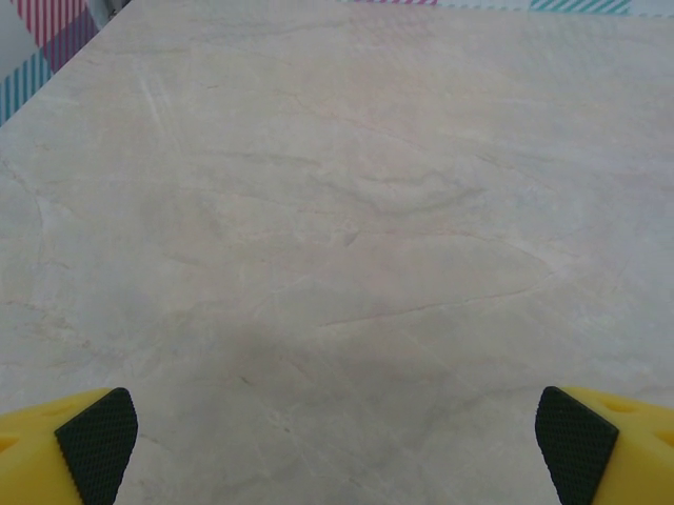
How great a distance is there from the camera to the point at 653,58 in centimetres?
31.8

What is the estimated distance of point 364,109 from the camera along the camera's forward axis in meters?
0.288

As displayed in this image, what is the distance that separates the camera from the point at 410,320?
0.628 ft

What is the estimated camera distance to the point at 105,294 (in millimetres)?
204

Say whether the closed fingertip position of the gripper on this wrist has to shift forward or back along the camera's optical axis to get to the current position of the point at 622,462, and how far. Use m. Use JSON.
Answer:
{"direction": "back", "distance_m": 0.025}

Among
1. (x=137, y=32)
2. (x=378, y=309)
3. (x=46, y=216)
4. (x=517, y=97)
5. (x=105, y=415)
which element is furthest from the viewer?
(x=137, y=32)

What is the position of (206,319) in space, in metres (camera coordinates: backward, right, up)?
(-0.194, -0.058, -0.031)

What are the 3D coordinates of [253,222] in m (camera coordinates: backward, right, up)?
(-0.229, -0.043, 0.017)

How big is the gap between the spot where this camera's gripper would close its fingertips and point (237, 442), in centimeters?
8.7

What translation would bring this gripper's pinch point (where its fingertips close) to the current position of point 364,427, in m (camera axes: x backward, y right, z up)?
(-0.071, 0.013, -0.034)

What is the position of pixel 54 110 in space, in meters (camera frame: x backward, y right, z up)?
(-0.297, -0.201, 0.104)

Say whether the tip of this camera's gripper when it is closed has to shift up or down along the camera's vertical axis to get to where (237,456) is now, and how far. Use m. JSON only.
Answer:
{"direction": "down", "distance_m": 0.043}

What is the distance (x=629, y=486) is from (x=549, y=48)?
35.7 centimetres

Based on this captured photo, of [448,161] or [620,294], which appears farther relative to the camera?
[448,161]

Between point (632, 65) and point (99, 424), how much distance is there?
402 millimetres

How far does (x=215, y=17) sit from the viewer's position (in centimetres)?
37.9

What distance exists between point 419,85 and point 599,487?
0.285 m

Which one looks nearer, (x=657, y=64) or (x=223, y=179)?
(x=223, y=179)

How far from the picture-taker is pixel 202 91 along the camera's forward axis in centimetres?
30.7

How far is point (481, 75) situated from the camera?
310 mm

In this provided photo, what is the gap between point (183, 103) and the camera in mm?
299

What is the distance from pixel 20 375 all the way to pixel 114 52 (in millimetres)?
283

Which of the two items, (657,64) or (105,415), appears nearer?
(105,415)

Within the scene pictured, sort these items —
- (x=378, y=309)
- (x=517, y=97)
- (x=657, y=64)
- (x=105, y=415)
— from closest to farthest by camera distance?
(x=105, y=415), (x=378, y=309), (x=517, y=97), (x=657, y=64)

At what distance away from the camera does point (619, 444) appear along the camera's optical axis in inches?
2.68

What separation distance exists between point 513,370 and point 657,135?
20.4 cm
